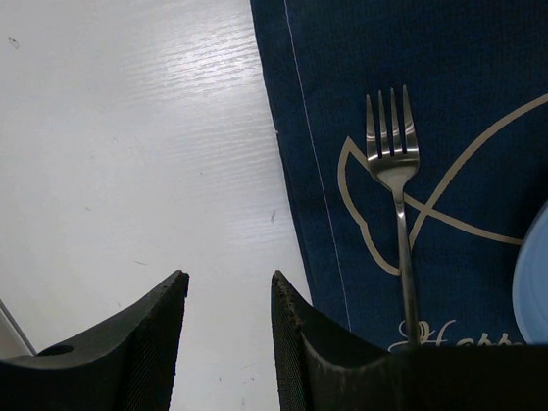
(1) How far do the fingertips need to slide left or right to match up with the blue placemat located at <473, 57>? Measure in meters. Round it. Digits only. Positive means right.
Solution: +0.11
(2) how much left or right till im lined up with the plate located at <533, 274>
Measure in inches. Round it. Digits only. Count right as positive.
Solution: +7
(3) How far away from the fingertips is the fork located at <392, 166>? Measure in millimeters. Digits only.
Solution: 123
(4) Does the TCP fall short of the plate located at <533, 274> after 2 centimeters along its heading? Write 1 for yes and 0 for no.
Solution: 1
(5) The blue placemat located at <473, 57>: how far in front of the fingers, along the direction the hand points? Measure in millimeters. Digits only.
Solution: 97
